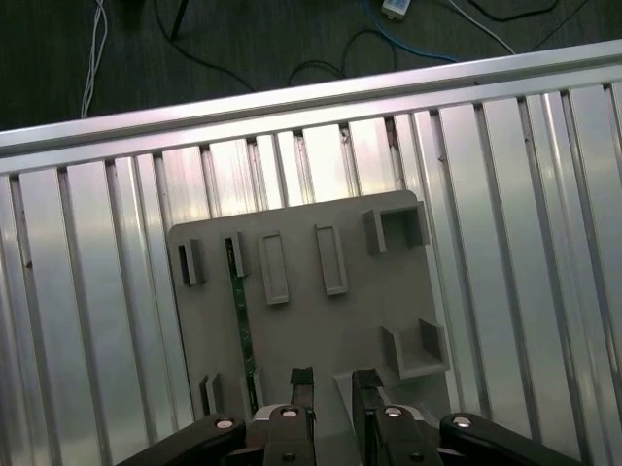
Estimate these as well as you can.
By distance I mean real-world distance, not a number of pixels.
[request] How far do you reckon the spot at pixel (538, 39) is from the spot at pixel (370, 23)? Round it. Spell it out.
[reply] twenty-one inches
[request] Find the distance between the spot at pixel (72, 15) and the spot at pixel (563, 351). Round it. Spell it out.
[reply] fifty-eight inches
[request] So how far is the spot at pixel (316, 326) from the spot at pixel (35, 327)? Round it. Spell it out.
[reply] nine inches
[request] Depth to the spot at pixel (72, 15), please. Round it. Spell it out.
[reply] forty-five inches
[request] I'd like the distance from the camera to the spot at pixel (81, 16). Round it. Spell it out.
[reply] forty-five inches
